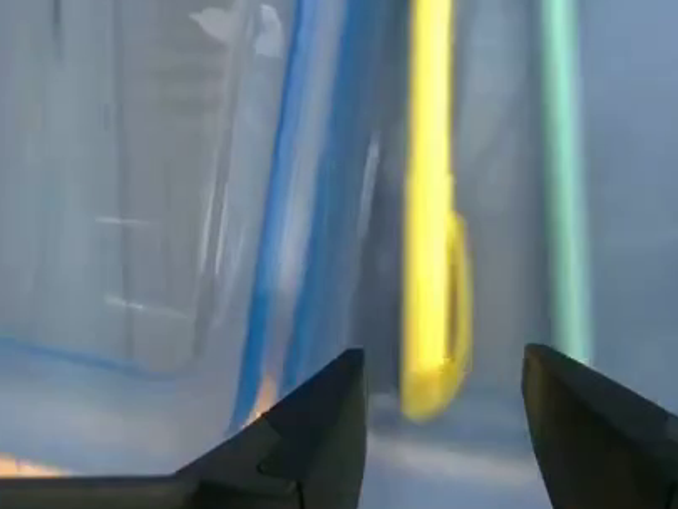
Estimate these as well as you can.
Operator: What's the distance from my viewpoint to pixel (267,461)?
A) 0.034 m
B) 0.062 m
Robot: B
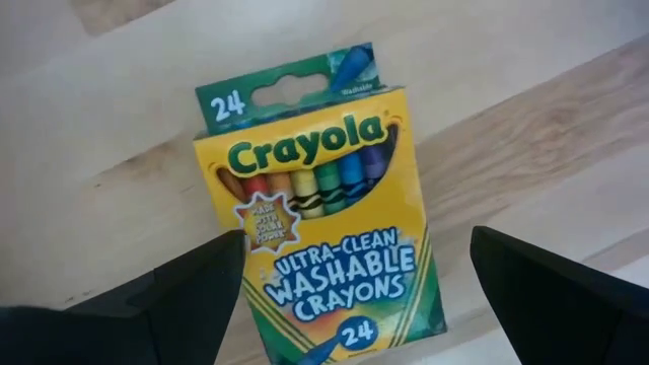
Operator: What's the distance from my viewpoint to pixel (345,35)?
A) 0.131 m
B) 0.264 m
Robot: A
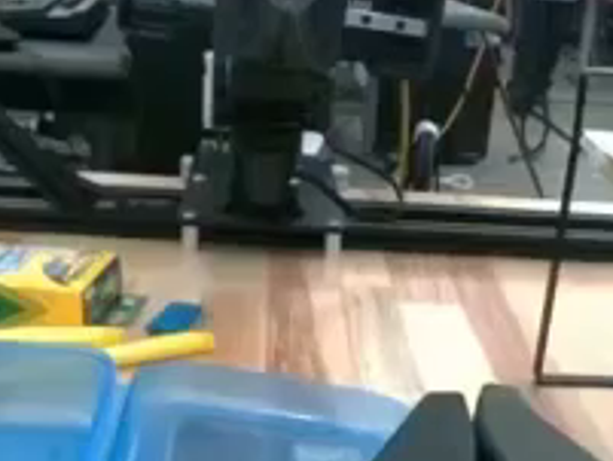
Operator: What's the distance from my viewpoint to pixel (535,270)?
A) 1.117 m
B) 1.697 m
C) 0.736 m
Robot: C
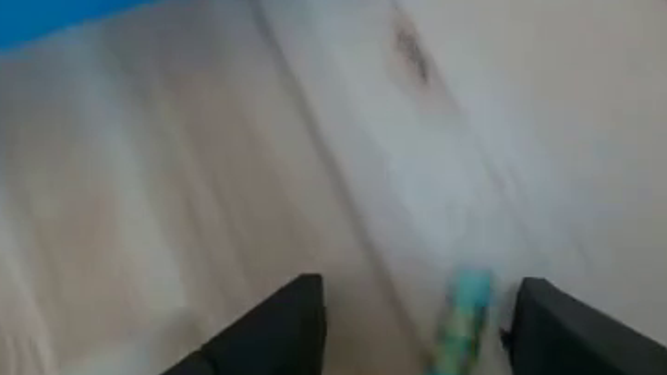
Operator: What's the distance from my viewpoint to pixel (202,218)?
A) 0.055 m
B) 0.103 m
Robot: B
